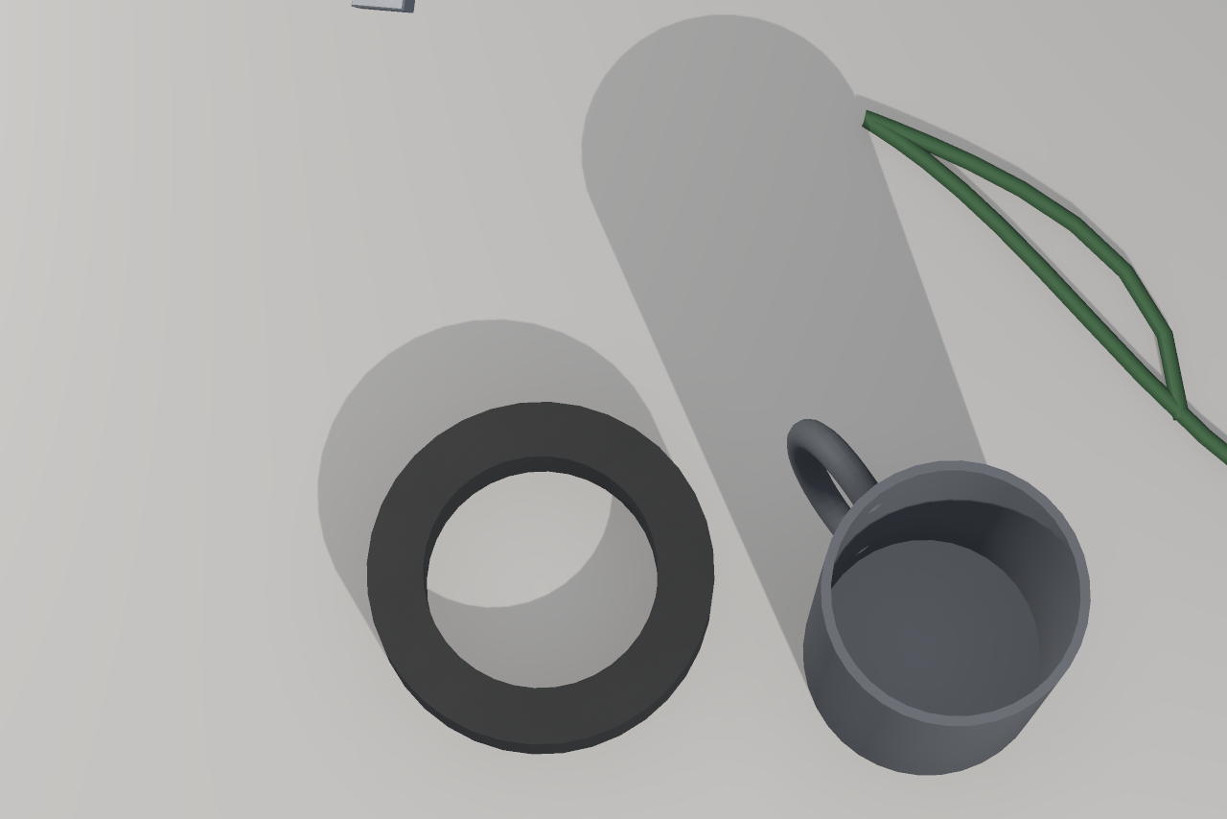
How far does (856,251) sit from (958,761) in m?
0.18

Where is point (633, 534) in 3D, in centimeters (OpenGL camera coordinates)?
(0.6, -4.1, -121.9)

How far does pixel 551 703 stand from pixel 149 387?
17.6 cm

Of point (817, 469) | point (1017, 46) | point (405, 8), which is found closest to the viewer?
point (405, 8)

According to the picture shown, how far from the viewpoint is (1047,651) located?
3.880 ft

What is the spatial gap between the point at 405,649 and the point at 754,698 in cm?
11.6

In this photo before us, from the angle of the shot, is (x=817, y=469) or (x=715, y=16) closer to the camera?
(x=817, y=469)

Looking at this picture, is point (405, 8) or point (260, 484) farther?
point (260, 484)

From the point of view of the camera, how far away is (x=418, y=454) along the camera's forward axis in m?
1.20

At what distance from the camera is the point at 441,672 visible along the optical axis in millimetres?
1185

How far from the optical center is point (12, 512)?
1.22 metres

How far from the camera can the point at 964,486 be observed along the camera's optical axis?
1.13m

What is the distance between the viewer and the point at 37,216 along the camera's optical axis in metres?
1.24

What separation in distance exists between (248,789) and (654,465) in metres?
0.17

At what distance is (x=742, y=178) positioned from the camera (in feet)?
4.09

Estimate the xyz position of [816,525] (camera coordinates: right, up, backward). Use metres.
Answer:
(0.067, -0.038, -1.219)

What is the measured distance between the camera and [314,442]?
1.23m

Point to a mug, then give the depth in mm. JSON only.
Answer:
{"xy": [935, 605], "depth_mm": 1209}
